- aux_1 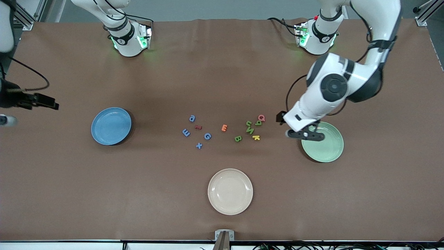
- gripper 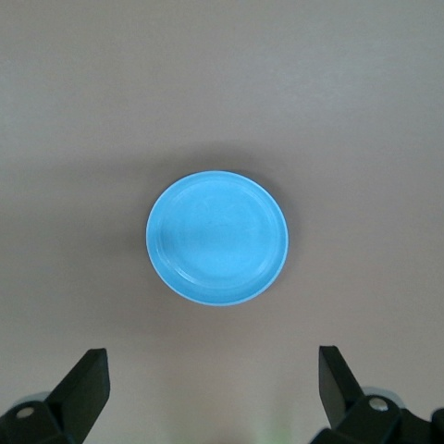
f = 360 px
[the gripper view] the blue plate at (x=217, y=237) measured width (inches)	7.7
